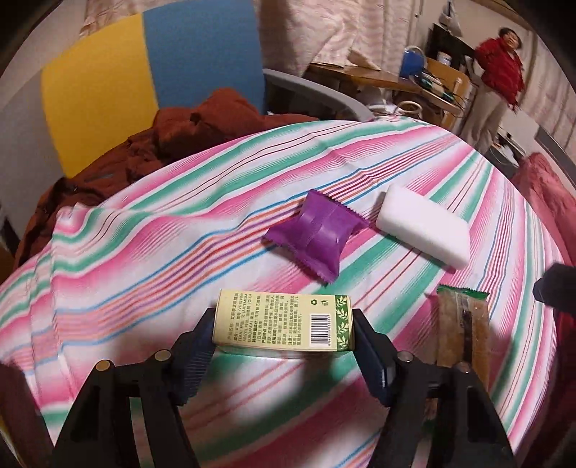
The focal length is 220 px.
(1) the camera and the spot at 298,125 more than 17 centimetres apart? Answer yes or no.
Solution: yes
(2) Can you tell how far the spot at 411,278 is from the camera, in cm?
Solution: around 15.8 centimetres
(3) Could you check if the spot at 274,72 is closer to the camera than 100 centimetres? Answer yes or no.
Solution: yes
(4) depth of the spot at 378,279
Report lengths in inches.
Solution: around 6.2 inches
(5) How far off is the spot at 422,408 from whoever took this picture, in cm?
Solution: around 4.4 centimetres
